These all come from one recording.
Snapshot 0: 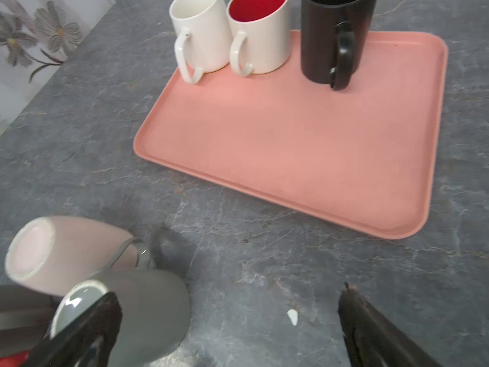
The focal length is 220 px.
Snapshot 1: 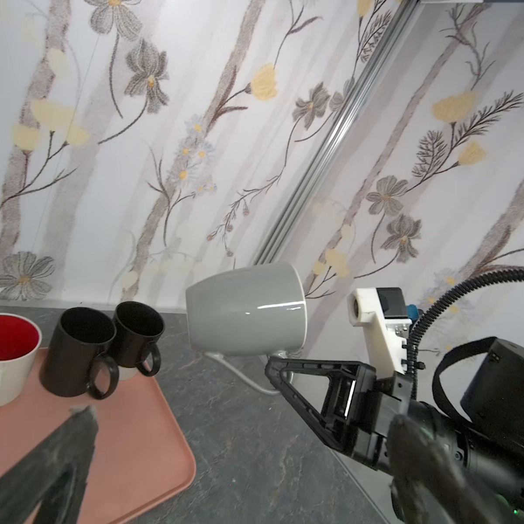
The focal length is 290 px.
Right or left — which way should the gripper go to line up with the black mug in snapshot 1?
Left
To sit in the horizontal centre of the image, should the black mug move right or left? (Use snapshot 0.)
Left
